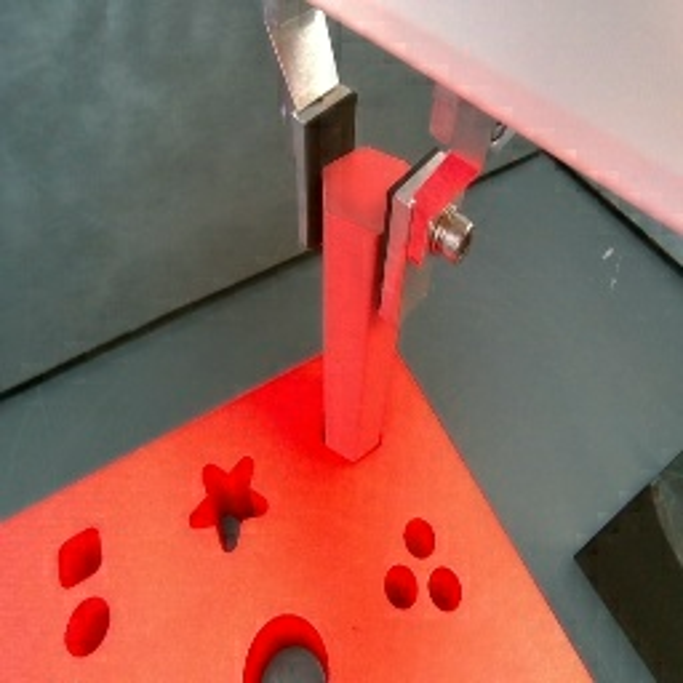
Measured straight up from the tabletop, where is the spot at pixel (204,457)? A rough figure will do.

Approx. 5 cm

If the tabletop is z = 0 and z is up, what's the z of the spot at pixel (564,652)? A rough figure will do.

Approx. 5 cm

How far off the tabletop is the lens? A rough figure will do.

Approx. 24 cm

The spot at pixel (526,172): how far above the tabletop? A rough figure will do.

Approx. 0 cm

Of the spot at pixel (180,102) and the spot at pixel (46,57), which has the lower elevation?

The spot at pixel (180,102)

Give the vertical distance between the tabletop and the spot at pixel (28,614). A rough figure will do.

Approx. 5 cm

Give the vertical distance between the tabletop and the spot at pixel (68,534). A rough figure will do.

Approx. 5 cm

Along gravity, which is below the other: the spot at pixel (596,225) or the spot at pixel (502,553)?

The spot at pixel (596,225)

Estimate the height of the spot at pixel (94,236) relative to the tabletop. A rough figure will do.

Approx. 5 cm

